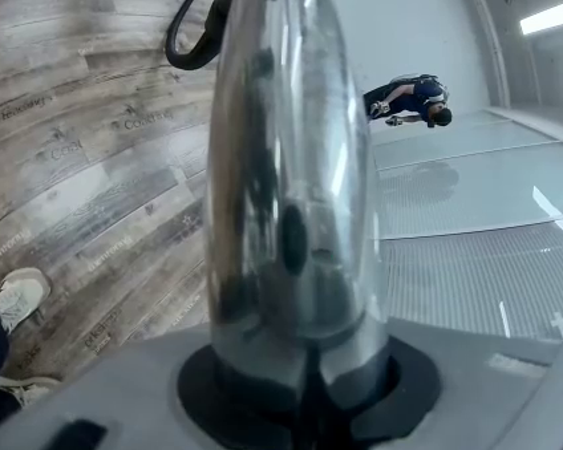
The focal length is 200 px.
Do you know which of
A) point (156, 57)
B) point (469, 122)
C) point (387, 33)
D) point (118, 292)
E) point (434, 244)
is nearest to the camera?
point (118, 292)

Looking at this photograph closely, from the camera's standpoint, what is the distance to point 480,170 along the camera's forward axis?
42.43 inches

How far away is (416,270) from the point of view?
779 mm

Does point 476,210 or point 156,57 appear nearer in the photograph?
point 156,57

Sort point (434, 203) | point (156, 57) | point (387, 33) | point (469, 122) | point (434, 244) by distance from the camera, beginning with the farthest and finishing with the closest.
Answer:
point (387, 33)
point (469, 122)
point (434, 203)
point (434, 244)
point (156, 57)

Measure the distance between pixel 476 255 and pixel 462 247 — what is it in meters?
0.078

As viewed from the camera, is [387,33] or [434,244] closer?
[434,244]

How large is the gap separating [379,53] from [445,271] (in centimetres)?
384.4

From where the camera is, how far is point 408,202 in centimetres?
120.0

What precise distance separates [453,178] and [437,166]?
0.297 m

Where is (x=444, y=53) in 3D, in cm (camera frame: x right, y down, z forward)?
(268.0, -286.1, 204.8)

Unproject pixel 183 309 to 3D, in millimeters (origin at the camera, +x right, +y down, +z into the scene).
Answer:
(-373, 325, 709)

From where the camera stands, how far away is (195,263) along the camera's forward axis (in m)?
0.774

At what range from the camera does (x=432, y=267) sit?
0.743 meters

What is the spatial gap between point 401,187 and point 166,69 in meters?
1.655

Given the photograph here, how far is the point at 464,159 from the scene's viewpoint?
4.241ft

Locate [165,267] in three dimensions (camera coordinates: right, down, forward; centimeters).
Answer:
(-41.8, 15.6, 67.5)

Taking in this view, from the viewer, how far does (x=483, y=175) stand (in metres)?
1.005

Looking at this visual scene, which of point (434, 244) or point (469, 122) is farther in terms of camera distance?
point (469, 122)

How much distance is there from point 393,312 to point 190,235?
33.36 inches

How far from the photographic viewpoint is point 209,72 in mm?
837

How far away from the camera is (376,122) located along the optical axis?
321.0 cm

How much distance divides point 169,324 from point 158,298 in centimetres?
10.9
